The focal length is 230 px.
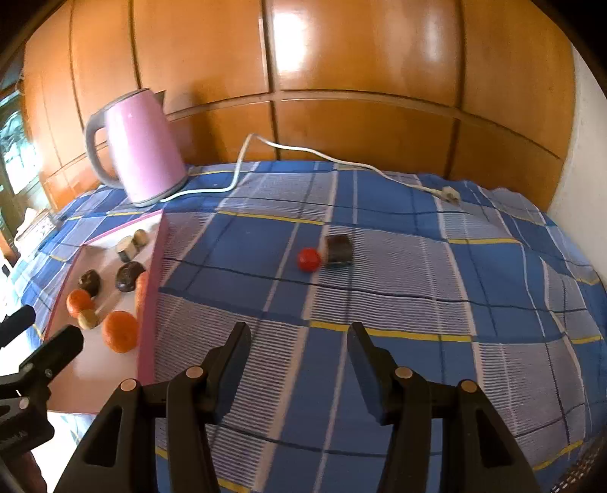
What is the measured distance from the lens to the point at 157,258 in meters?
0.25

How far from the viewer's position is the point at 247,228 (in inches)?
12.14

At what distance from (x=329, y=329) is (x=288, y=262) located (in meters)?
0.10

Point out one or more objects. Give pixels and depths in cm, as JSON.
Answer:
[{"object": "pink kettle", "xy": [139, 146], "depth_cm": 31.7}, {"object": "pink-rimmed white tray", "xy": [150, 303], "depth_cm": 19.8}, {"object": "small red fruit", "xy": [308, 259], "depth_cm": 24.2}]

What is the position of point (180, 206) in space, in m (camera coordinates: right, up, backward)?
(-0.209, 0.104, -0.368)

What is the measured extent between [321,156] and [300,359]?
1.230 feet

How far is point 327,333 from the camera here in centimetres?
19.6

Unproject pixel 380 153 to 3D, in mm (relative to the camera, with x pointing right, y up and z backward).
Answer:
(172, 233, -429)

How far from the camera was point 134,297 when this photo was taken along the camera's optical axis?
0.22 meters

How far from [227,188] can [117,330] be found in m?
0.30

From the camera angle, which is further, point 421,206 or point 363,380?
point 421,206

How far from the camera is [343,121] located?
40.1 centimetres

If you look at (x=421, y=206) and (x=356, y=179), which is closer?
(x=421, y=206)

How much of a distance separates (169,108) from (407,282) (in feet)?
2.09

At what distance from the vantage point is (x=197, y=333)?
7.74 inches

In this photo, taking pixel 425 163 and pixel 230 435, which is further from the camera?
pixel 425 163

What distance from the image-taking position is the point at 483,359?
15.5cm

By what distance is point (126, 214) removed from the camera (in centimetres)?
38.8
